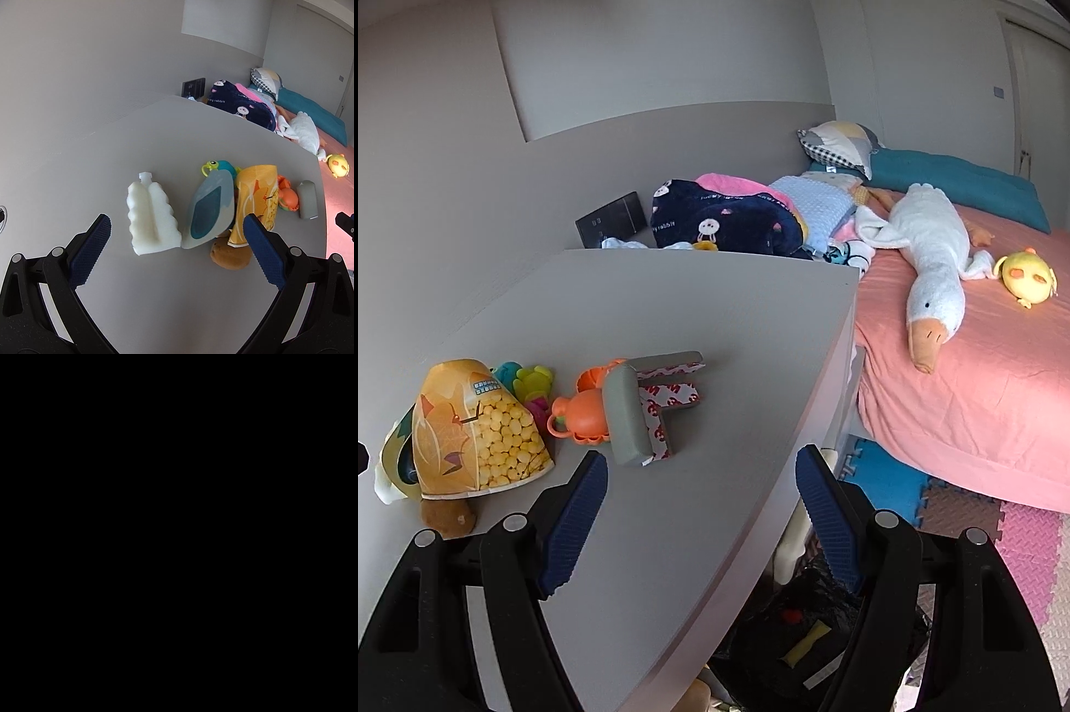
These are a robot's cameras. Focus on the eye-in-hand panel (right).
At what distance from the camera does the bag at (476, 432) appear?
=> Depth: 16.5 cm.
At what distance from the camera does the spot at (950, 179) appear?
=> Depth: 119.9 cm.
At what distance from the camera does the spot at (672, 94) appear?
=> Depth: 66.9 cm.
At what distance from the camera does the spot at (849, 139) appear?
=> Depth: 138.5 cm.
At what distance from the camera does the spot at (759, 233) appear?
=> Depth: 53.5 cm.
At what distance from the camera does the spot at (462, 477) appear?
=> Depth: 15.6 cm.
